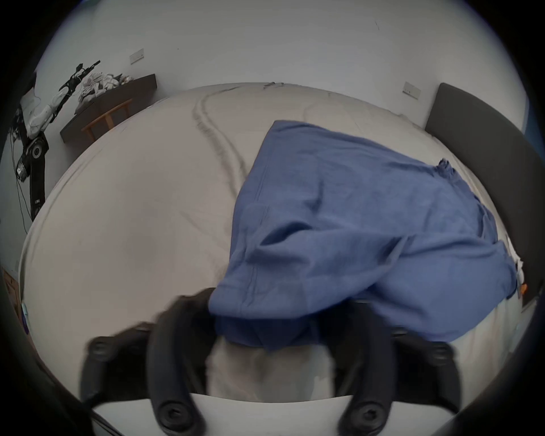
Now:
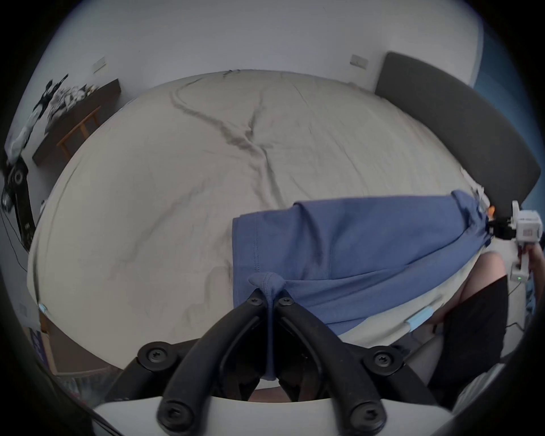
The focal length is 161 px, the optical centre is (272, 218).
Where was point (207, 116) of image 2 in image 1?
[219, 139]
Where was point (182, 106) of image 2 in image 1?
[199, 117]
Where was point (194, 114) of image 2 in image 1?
[205, 132]
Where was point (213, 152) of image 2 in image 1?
[199, 229]
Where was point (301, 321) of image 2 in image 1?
on the gripper
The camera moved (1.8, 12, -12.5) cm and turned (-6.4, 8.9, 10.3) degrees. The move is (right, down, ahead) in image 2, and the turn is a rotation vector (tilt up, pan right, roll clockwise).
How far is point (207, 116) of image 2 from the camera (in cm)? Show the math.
Same point in image 1: (219, 139)
Lens distortion: too large to triangulate
Depth ≈ 33.1 cm
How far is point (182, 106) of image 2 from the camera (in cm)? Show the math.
Same point in image 1: (199, 117)
Lens distortion: too large to triangulate
Depth ≈ 38.8 cm
